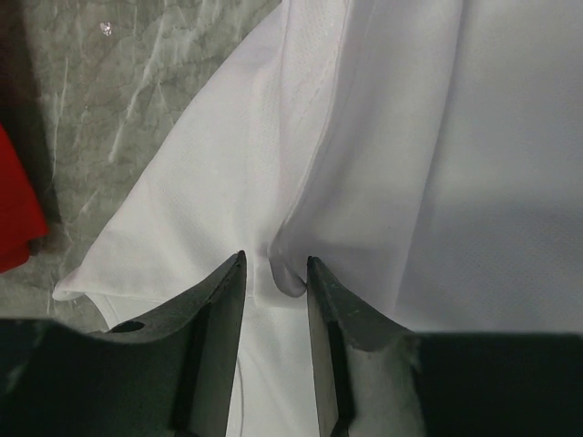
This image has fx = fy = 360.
[request] With 1.2 cm more along my pointing direction, would I still be short of the white cloth at (x=363, y=125)?
(A) No
(B) Yes
[reply] (B)
[request] How far should you strafe to line up with the white cloth at (x=363, y=125)?
(A) left: 3.1 cm
(B) right: 3.1 cm
[reply] (B)
